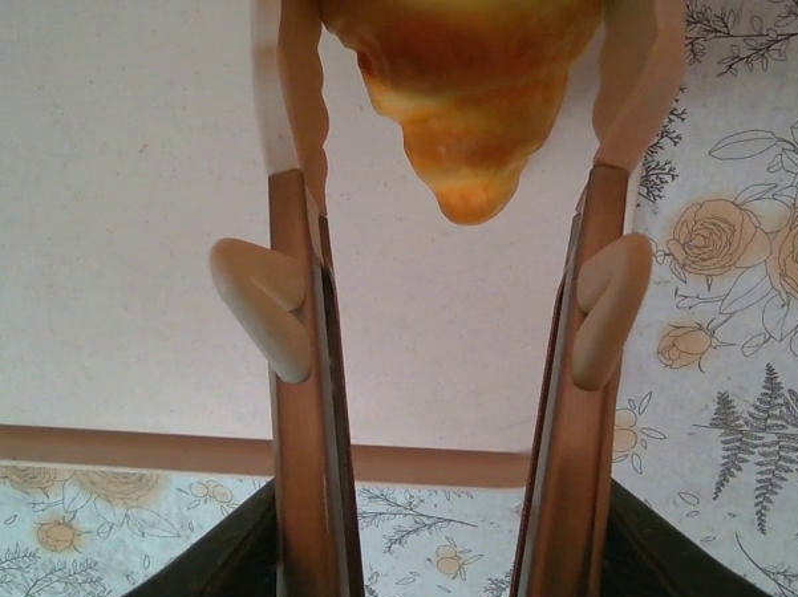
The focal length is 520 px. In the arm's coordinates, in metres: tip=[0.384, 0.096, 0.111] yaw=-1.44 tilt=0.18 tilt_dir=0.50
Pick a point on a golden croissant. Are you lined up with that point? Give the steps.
Golden croissant: at (458, 120)
Spot straight below the gripper: (451, 331)
Gap right in the picture ≈ 0.003 m
Gap up in the picture ≈ 0.068 m
Picture right, in the arm's axes = (cos(yaw), sin(yaw)) = (cos(-1.44), sin(-1.44)) = (0.130, -0.991)
Picture up, in the arm's axes = (-sin(yaw), cos(yaw)) = (0.991, 0.130)
Move = gap right · picture right + gap up · picture up = 0.003 · (0.130, -0.991) + 0.068 · (0.991, 0.130) = (0.068, 0.006) m
New position = tip + move = (0.384, 0.096) + (0.068, 0.006) = (0.452, 0.102) m
Distance to move = √(0.068² + 0.006²) = 0.068 m
Lined up (within 0.02 m)? 0.068 ≥ 0.02, so no
